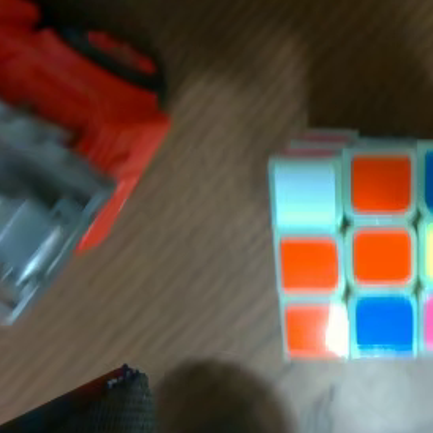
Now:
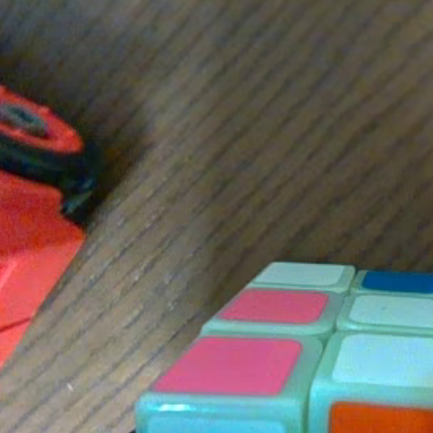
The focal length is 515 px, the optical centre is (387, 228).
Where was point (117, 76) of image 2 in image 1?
[169, 23]
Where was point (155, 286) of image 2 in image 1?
[200, 158]
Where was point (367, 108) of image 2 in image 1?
[329, 39]
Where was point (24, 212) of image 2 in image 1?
[143, 105]
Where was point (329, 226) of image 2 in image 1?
[310, 114]
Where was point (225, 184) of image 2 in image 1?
[243, 90]
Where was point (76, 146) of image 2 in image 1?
[153, 68]
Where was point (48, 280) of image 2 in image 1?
[154, 146]
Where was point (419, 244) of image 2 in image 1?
[365, 122]
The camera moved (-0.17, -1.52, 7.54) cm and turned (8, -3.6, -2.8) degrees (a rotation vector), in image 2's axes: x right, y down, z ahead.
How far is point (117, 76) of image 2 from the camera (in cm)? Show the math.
In image 1: (169, 23)
Lens distortion: small
Corrected for the turn = (169, 23) rotated by (-8, 3.6, 2.8) degrees = (223, 97)
Parallax in x = 223 - 117 = 106 px
Pixels from centre = 223 - 387 = -164 px
Depth = (focal length * move right - pixels from centre * move ahead) / parallax = (515 * (-0.17) - (-164) * 7.54) / 106 = (-87.55 - (-1236.56)) / 106 = 1149.01 / 106 = 10.8 cm
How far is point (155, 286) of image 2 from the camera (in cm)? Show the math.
In image 1: (200, 158)
Lens distortion: small
Corrected for the turn = (200, 158) rotated by (-8, 3.6, 2.8) degrees = (239, 223)
Parallax in x = 239 - 155 = 84 px
Pixels from centre = 239 - 387 = -148 px
Depth = (focal length * move right - pixels from centre * move ahead) / parallax = (515 * (-0.17) - (-148) * 7.54) / 84 = (-87.55 - (-1115.92)) / 84 = 1028.37 / 84 = 12.2 cm
